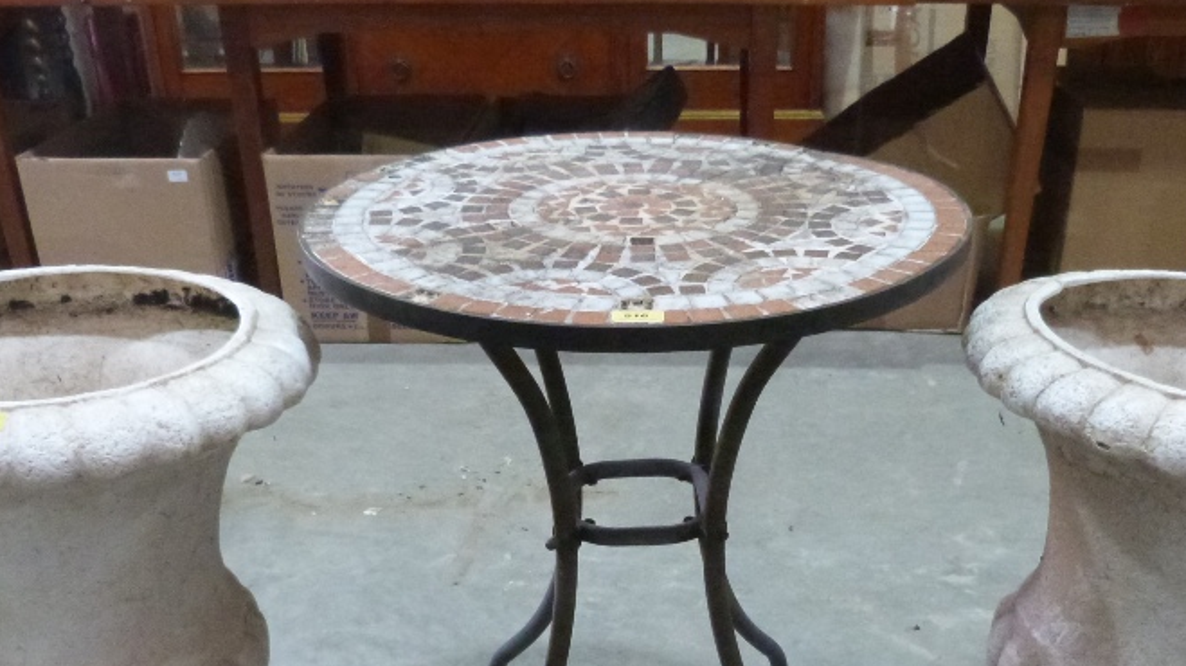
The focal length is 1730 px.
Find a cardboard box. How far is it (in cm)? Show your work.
Pixel: (940, 150)
Endpoints: (929, 56), (951, 330)
Apparent size = √((951 - 929)² + (330 - 56)²) = 275 px
True size ≈ 50.0 cm
Depth = focal length × true size / apparent size = 1730 × 50.0 / 275 = 314.5 cm
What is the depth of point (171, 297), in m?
1.633
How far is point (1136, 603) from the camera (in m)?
1.454
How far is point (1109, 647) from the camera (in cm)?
148.2
